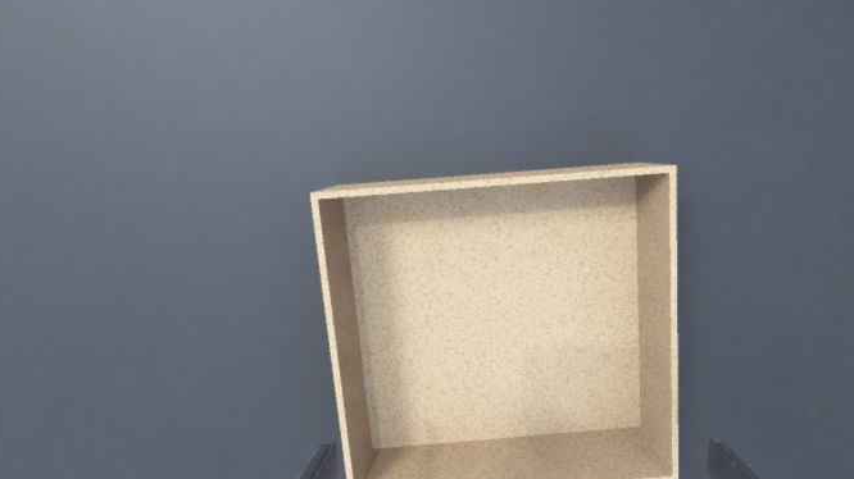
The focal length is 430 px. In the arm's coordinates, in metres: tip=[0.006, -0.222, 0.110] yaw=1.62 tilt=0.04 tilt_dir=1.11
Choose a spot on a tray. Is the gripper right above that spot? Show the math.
Tray: at (503, 331)
Spot straight below the gripper: (495, 319)
Gap right in the image ~ 0.004 m
Gap up in the image ~ -0.006 m
Image right, in the arm's axes = (cos(yaw), sin(yaw)) = (cos(1.62), sin(1.62)) = (-0.049, 0.999)
Image up, in the arm's axes = (-sin(yaw), cos(yaw)) = (-0.999, -0.049)
Move = gap right * image right + gap up * image up = 0.004 * (-0.049, 0.999) + (-0.006) * (-0.999, -0.049) = (0.006, 0.004) m
Target = tip + move = (0.006, -0.222) + (0.006, 0.004) = (0.012, -0.218) m
Length of the move = sqrt(0.006**2 + 0.004**2) = 0.007 m
Lined up (within 0.02 m)? 0.007 < 0.02, so yes
